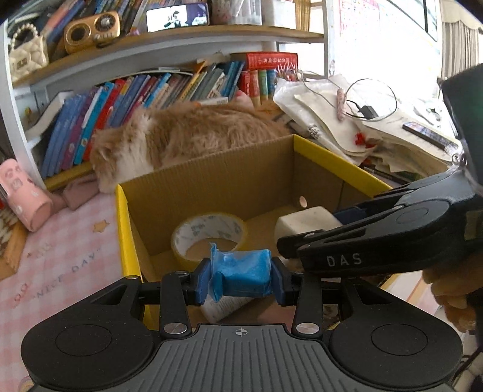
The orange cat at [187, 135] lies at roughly 37 cm from the camera.
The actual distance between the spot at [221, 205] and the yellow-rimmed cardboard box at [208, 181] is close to 4 cm.
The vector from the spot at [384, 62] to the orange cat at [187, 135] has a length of 163 cm.
